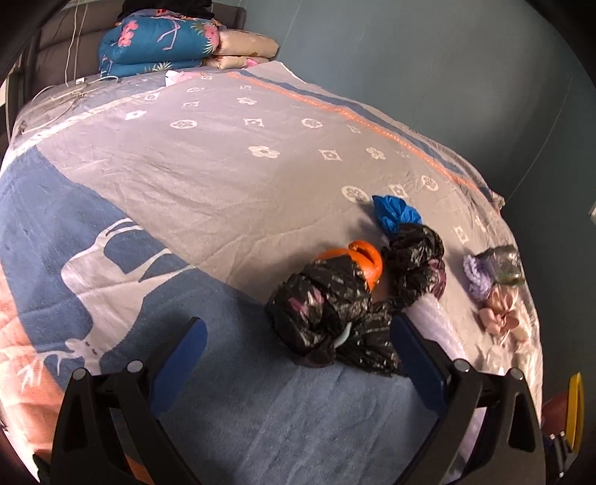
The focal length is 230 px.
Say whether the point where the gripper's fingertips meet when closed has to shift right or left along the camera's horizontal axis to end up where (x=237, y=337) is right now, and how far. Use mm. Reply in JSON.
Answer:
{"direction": "left", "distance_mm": 37}

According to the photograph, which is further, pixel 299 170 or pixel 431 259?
pixel 299 170

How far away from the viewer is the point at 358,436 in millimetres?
105

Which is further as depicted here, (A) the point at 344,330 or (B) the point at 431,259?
(B) the point at 431,259

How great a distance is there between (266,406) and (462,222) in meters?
0.465

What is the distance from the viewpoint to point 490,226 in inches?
16.09

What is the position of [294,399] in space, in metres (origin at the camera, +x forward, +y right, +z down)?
(0.116, -0.002, 0.086)

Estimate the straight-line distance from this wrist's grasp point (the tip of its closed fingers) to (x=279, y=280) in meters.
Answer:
0.048

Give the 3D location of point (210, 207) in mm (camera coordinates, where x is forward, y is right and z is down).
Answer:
(202, -82, -43)

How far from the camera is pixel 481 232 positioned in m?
0.378

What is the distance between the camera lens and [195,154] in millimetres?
259

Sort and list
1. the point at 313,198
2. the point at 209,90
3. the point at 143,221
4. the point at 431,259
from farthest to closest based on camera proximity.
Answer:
the point at 209,90 > the point at 313,198 > the point at 431,259 > the point at 143,221

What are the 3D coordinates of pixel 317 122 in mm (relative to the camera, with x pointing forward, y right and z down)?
(455, 44, -295)

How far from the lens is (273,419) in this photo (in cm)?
10.3

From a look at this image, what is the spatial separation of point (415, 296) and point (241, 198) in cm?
19.3

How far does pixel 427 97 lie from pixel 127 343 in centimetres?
175.6

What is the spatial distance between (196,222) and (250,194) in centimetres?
7.5

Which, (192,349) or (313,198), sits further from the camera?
(313,198)

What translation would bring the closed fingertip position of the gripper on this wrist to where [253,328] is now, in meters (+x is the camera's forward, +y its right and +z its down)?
(0.009, -0.028, 0.013)

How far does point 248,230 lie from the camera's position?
0.659 feet

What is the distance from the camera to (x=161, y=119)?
12.34 inches

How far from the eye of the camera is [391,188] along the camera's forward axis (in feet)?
1.184

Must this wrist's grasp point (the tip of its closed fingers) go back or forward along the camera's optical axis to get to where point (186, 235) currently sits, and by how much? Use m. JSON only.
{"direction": "forward", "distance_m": 0.040}

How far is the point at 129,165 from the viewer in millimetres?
201

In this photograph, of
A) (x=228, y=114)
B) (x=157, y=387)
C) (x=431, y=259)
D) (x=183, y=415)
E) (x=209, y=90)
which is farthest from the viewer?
(x=209, y=90)

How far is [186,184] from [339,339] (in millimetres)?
206

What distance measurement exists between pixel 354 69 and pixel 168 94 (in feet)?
4.658
